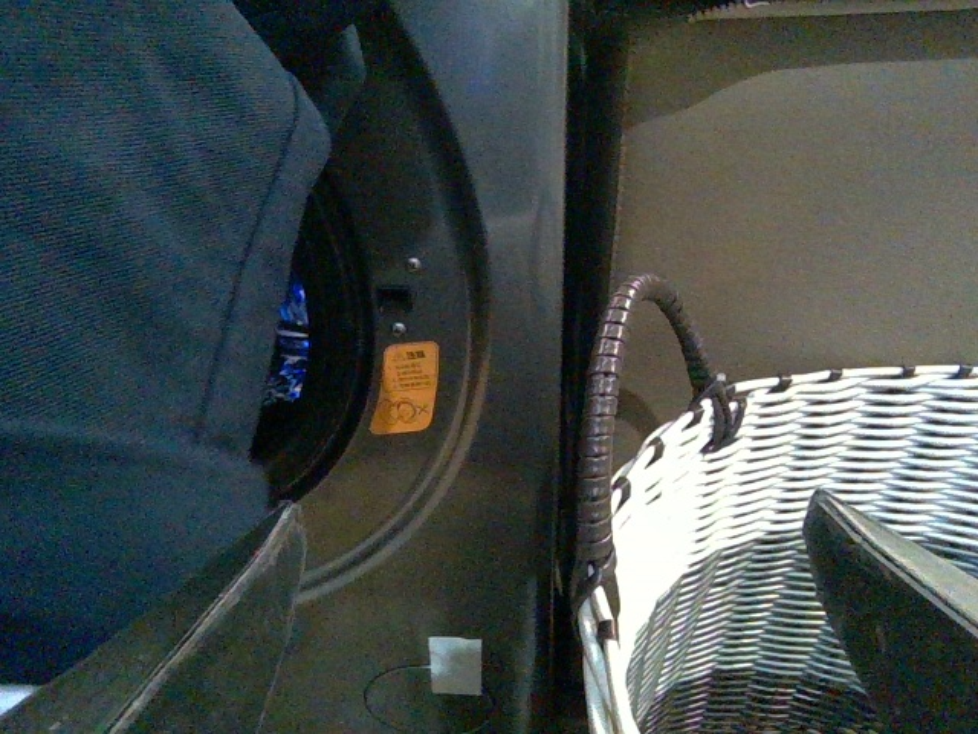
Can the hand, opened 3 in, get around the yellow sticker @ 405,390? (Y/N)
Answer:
Y.
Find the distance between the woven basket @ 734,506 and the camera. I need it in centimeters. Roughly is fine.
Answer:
Roughly 36 cm.
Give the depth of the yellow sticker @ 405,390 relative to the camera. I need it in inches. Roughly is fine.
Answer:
The yellow sticker @ 405,390 sits about 14 in away.
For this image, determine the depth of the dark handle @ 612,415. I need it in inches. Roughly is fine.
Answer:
Maybe 8 in.
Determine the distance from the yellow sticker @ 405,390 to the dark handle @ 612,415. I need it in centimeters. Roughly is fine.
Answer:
They're about 18 cm apart.
